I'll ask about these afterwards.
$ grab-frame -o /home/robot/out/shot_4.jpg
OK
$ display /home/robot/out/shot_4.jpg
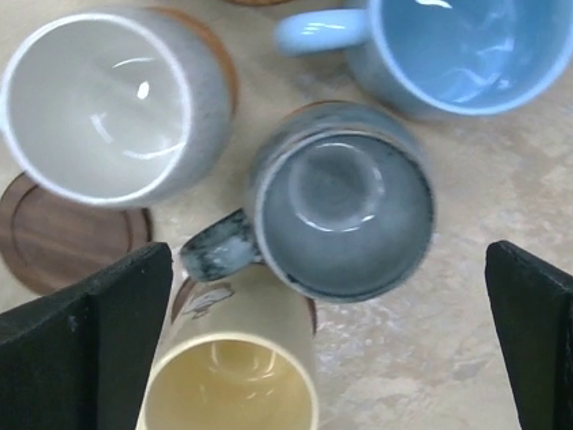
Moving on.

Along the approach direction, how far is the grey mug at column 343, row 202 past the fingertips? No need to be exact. approx. 0.11 m
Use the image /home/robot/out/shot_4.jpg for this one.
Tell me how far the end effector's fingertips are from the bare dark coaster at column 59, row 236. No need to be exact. approx. 0.23 m
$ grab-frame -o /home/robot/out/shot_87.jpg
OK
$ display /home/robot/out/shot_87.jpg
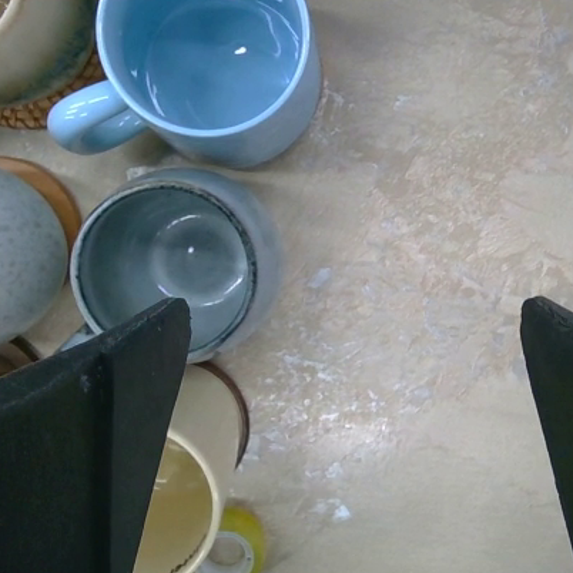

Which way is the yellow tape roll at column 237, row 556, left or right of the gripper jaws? left
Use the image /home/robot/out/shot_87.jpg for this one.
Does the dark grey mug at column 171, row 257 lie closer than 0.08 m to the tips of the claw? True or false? false
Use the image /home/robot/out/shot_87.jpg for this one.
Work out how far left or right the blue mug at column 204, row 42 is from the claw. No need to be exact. 0.09 m left
